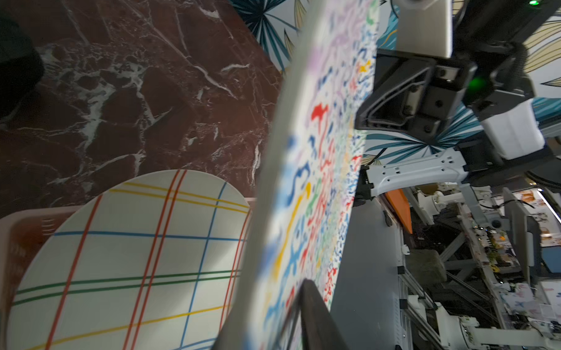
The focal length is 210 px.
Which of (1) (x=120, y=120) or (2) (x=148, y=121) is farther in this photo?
(2) (x=148, y=121)

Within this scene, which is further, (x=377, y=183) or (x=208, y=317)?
(x=377, y=183)

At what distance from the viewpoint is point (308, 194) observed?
7.0 cm

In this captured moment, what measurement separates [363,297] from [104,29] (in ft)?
2.67

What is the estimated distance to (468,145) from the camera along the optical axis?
461 mm

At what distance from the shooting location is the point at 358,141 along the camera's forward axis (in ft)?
0.70

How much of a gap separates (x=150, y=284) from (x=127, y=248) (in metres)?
0.05

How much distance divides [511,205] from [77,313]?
1.02m

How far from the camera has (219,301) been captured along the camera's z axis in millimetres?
300

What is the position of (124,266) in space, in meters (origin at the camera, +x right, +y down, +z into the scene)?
(-0.162, 0.089, 0.213)

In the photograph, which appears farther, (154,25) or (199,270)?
(154,25)

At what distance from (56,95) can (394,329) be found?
3.091 ft

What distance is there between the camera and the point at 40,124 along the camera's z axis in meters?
0.25

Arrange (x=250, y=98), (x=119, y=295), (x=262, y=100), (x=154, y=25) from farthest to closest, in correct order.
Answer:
(x=262, y=100)
(x=250, y=98)
(x=154, y=25)
(x=119, y=295)

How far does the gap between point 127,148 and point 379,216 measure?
0.90 meters

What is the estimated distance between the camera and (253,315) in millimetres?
50

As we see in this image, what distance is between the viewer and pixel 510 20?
0.20 metres

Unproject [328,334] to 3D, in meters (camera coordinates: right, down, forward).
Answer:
(0.014, 0.045, 0.064)

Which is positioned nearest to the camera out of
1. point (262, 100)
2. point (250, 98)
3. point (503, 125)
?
point (503, 125)

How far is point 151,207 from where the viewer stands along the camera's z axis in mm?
227

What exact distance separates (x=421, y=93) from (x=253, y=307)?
0.23 meters

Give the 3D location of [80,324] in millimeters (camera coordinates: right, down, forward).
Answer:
(-186, 130, 191)

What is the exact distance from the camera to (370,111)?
18.6cm
